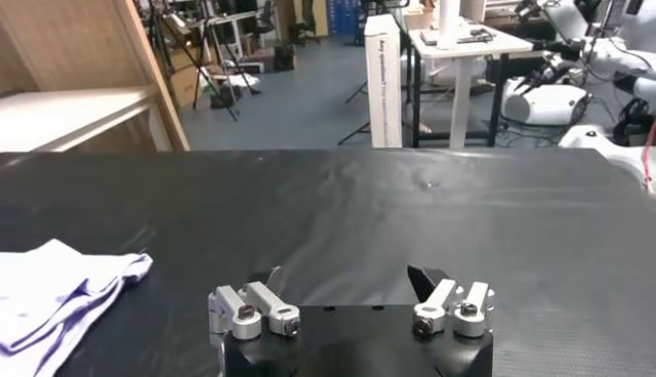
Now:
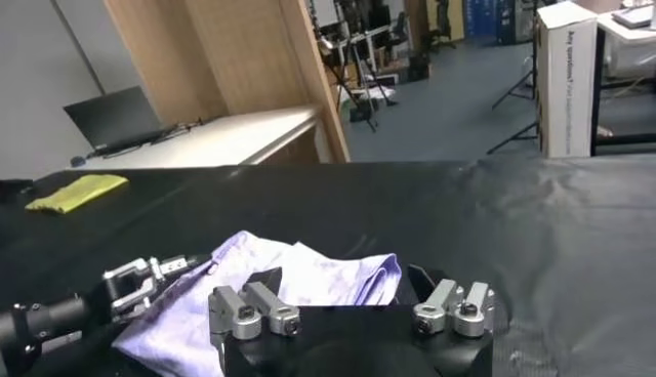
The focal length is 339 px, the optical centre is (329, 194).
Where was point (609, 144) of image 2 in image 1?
[429, 139]
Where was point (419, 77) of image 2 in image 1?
[284, 68]
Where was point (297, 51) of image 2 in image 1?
[126, 24]
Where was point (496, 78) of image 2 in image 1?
[351, 76]
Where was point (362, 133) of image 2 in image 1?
[222, 121]
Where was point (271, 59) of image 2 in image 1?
[93, 29]
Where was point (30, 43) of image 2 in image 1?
out of view
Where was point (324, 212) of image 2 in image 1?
[110, 204]
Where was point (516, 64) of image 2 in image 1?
hidden
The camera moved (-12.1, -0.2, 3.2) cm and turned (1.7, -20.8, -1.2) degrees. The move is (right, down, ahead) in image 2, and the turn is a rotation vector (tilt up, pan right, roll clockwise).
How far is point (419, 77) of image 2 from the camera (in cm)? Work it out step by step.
Match in image 1: (284, 68)
Lens distortion: small
Corrected for the turn = (284, 68) rotated by (-1.7, 20.8, 1.2) degrees = (411, 77)
Shift in x = 411 − 419 = -8 px, too small to triangulate
Estimated depth ≈ 500.3 cm
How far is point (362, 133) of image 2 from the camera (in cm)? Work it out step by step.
Match in image 1: (222, 121)
Lens distortion: small
Corrected for the turn = (222, 121) rotated by (-1.7, 20.8, 1.2) degrees = (350, 134)
Shift in x = 350 − 362 = -12 px
Pixels from centre = 350 − 329 = 21 px
Depth = (focal length × move right − pixels from centre × move ahead) ÷ shift = (339 × (-12.1) − 21 × 3.2) ÷ (-12) = (-4101.9 − 67.2) ÷ (-12) = -4169.1 ÷ (-12) = 347.4 cm
